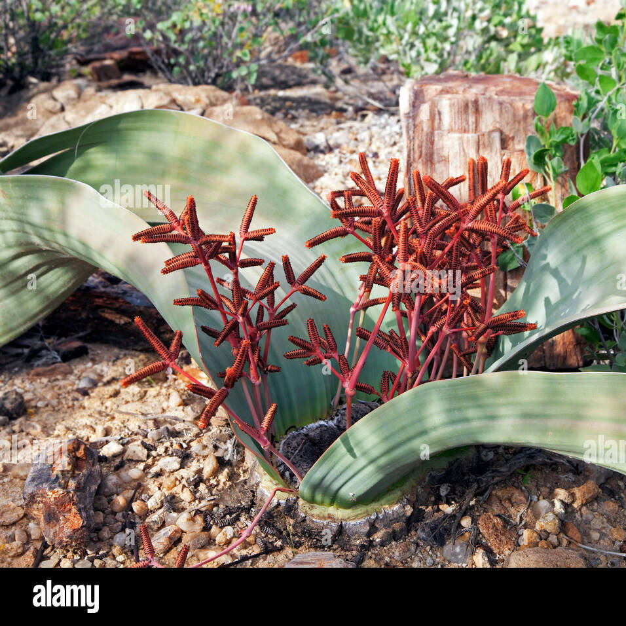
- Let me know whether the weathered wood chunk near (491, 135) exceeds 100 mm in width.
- yep
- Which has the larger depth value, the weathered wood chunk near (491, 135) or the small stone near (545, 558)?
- the weathered wood chunk
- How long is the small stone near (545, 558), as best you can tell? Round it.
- 3 in
